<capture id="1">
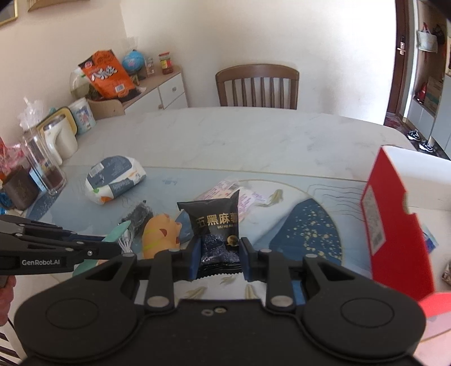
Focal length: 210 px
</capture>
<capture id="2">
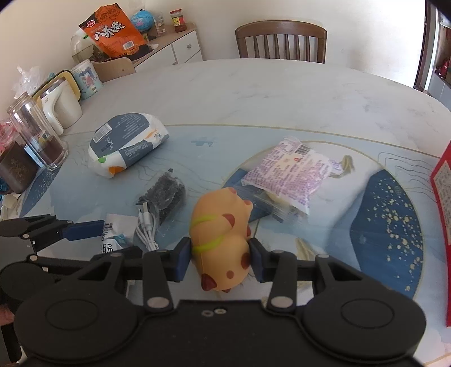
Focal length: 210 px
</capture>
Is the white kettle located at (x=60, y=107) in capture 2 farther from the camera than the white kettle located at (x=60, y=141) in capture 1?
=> No
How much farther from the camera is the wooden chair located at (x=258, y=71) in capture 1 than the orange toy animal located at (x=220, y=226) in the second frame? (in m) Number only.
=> 0.845
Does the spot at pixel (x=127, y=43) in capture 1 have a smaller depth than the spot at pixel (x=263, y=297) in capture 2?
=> No
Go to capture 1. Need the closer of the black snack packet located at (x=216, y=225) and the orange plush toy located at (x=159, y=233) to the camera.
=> black snack packet
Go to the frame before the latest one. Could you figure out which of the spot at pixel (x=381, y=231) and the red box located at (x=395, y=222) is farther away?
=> spot at pixel (x=381, y=231)
